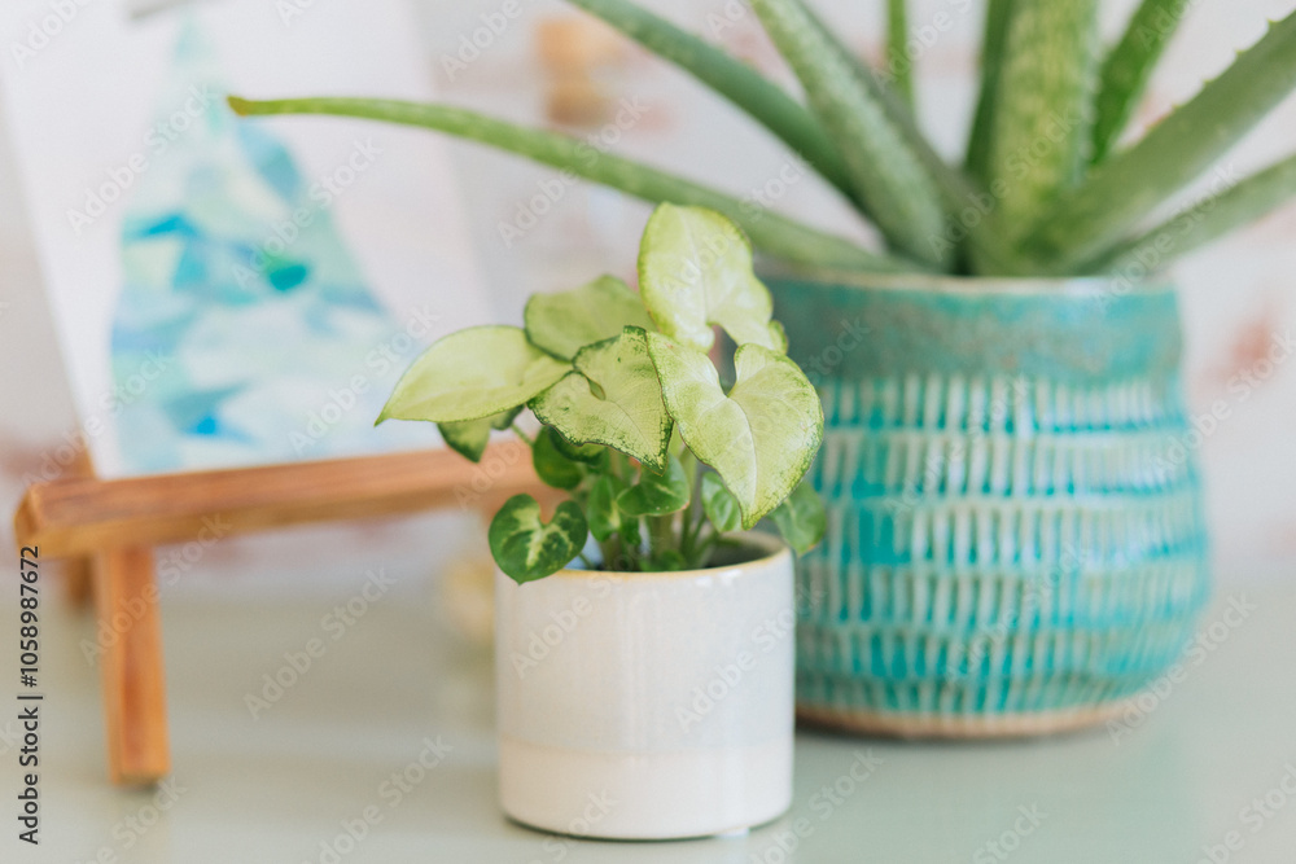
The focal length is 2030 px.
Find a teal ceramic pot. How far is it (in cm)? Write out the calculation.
Pixel: (992, 499)
Endpoints: (992, 281), (992, 732)
Span in the image = 732 - 281 = 451 px
Actual span ≈ 14.4 cm
Distance = focal length · actual span / span in the image = 2030 · 14.4 / 451 = 64.8 cm
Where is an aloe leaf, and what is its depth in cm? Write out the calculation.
Pixel: (598, 169)
Endpoints: (235, 96), (914, 267)
Span in the image = √((914 - 235)² + (267 - 96)²) = 700 px
Actual span ≈ 22.3 cm
Distance = focal length · actual span / span in the image = 2030 · 22.3 / 700 = 64.7 cm
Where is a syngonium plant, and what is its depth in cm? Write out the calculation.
Pixel: (635, 407)
Endpoints: (379, 419), (814, 395)
Span in the image = √((814 - 379)² + (419 - 395)²) = 436 px
Actual span ≈ 12.1 cm
Distance = focal length · actual span / span in the image = 2030 · 12.1 / 436 = 56.3 cm
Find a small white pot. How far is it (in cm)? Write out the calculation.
Pixel: (648, 698)
Endpoints: (500, 742), (791, 657)
Span in the image = √((791 - 500)² + (742 - 657)²) = 303 px
Actual span ≈ 8.6 cm
Distance = focal length · actual span / span in the image = 2030 · 8.6 / 303 = 57.6 cm
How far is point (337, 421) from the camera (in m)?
0.718
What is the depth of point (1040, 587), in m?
0.639
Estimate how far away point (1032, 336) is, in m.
0.642
